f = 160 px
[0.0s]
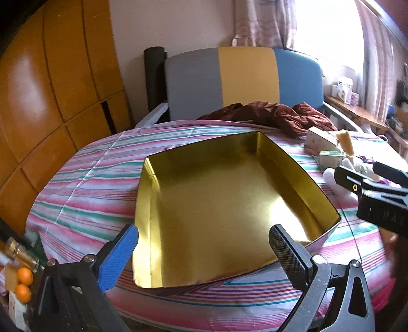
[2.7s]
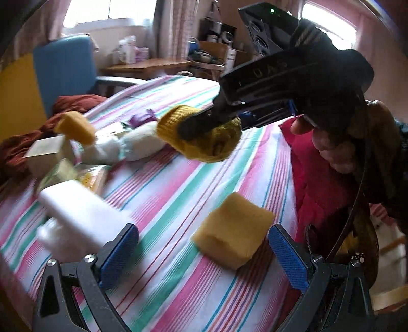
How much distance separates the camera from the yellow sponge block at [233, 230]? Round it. approximately 15cm
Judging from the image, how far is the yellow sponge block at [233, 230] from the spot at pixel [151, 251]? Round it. approximately 9cm
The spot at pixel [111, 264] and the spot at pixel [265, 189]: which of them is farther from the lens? the spot at pixel [265, 189]
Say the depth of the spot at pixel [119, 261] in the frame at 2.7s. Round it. approximately 8cm
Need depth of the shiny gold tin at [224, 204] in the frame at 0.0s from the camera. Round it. approximately 27cm
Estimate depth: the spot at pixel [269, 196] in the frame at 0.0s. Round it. approximately 27cm
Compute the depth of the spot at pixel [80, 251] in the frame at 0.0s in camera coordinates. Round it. approximately 21cm
